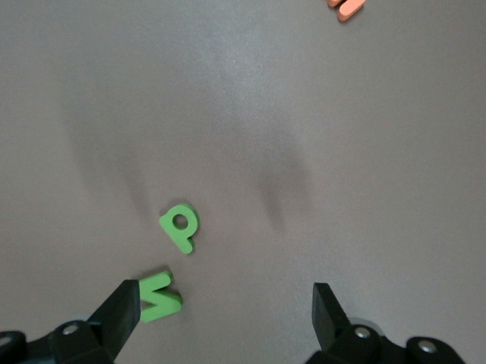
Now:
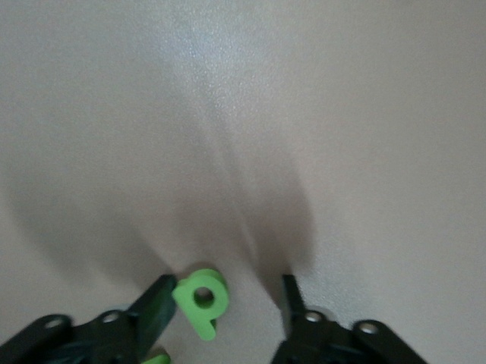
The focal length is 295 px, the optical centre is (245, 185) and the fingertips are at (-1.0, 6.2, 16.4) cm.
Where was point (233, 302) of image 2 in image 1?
[206, 226]
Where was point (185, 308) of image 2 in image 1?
[168, 230]
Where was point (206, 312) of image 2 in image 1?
[183, 232]
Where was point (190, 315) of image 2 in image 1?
[172, 235]
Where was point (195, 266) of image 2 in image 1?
[173, 202]
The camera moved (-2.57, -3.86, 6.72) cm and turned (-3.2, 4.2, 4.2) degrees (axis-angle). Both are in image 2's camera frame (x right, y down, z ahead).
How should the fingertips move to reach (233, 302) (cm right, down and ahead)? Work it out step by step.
Same point in image 1: (206, 226)
Lens distortion: small
Corrected for the turn = (206, 226) rotated by (3.2, -4.2, -4.2) degrees = (187, 213)
Disparity in y = 213 - 302 = -89 px
Pixels from centre = 213 - 185 = 28 px
Depth = (focal length * move down - pixels from centre * move ahead) / disparity = (295 * (-3.86) - 28 * 6.72) / (-89) = (-1138.7 - 188.16) / (-89) = -1326.86 / (-89) = 14.9 cm
Right of the camera = (x - centre x) * depth / focal length = (233 - 245) * 14.9 / 295 = -0.6 cm
Down from the camera = (y - centre y) * depth / focal length = (302 - 185) * 14.9 / 295 = 5.9 cm
Offset = (right, down, depth) - fingertips = (-0.6, 5.9, 14.9) - (-1.0, 6.2, 16.4) = (0.4, -0.3, -1.5) cm
Is that point where the fingertips would close? yes
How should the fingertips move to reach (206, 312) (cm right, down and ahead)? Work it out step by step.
Same point in image 1: (183, 232)
Lens distortion: small
Corrected for the turn = (183, 232) rotated by (3.2, -4.2, -4.2) degrees = (164, 221)
Disparity in y = 221 - 312 = -91 px
Pixels from centre = 221 - 185 = 36 px
Depth = (focal length * move down - pixels from centre * move ahead) / disparity = (295 * (-3.86) - 36 * 6.72) / (-91) = (-1138.7 - 241.92) / (-91) = -1380.62 / (-91) = 15.2 cm
Right of the camera = (x - centre x) * depth / focal length = (206 - 245) * 15.2 / 295 = -2.0 cm
Down from the camera = (y - centre y) * depth / focal length = (312 - 185) * 15.2 / 295 = 6.5 cm
Offset = (right, down, depth) - fingertips = (-2.0, 6.5, 15.2) - (-1.0, 6.2, 16.4) = (-1.0, 0.3, -1.2) cm
Is that point where the fingertips would close? yes
